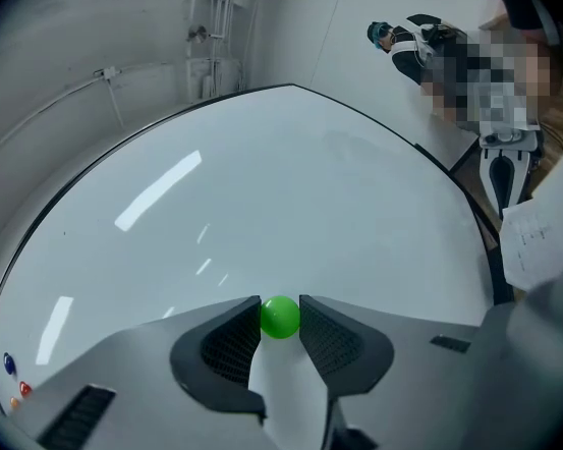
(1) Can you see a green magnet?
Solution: yes
